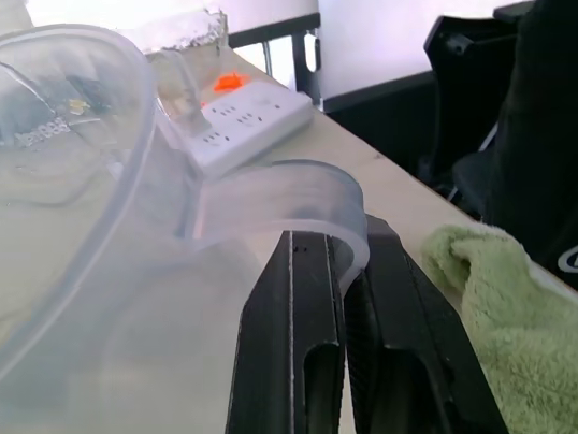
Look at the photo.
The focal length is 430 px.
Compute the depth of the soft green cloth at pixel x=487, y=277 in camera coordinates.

0.221 metres

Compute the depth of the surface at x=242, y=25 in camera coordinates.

0.797 metres

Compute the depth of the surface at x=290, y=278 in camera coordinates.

0.068 metres

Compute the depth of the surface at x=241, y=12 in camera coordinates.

0.782 metres

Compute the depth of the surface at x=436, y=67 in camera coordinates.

0.846 metres

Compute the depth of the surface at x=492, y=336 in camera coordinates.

0.202 metres

